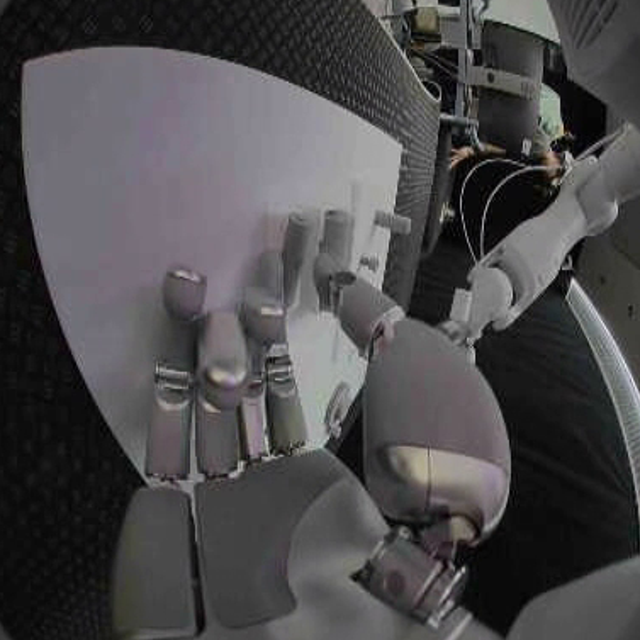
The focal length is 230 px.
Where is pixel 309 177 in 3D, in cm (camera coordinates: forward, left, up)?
(15.1, 0.7, 8.2)

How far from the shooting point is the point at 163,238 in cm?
8.4

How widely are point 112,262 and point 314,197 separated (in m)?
0.136

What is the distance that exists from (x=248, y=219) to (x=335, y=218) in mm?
59

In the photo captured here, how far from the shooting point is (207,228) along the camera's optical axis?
10.1 cm

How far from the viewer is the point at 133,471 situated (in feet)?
0.303

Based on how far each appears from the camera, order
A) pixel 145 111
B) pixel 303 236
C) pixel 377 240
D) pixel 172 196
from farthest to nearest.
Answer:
pixel 377 240 → pixel 303 236 → pixel 172 196 → pixel 145 111

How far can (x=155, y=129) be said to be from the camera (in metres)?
0.065

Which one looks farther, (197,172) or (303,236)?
(303,236)

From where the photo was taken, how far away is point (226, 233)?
11.1 centimetres

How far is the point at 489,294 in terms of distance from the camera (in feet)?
1.070

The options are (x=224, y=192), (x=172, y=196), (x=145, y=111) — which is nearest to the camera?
(x=145, y=111)

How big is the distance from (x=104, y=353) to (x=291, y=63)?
0.532ft

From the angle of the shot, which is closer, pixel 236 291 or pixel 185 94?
pixel 185 94

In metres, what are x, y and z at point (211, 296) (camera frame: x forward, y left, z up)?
(0.113, 0.058, 0.010)

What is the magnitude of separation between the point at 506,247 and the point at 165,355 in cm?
50.6

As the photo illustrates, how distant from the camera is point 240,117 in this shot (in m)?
0.095

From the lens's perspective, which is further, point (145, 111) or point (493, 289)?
point (493, 289)

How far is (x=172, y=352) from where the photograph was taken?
10.1 centimetres

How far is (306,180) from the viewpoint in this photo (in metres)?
0.150

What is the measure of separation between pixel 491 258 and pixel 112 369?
52.3 centimetres

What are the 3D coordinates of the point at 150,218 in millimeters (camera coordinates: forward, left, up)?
(76, 71, 34)

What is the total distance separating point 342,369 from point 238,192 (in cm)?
25.4
